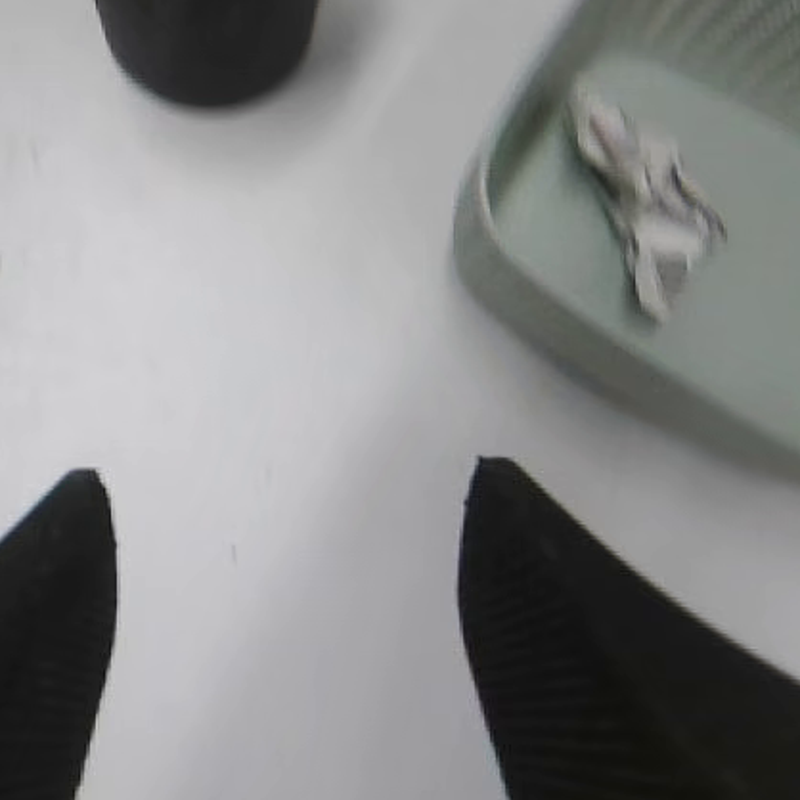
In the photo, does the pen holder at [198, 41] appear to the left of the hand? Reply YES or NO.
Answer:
YES
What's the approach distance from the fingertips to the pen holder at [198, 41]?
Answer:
Around 206 mm to go.
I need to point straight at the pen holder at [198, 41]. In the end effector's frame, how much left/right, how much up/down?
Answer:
You'd move 25 mm to the left and 37 mm up.
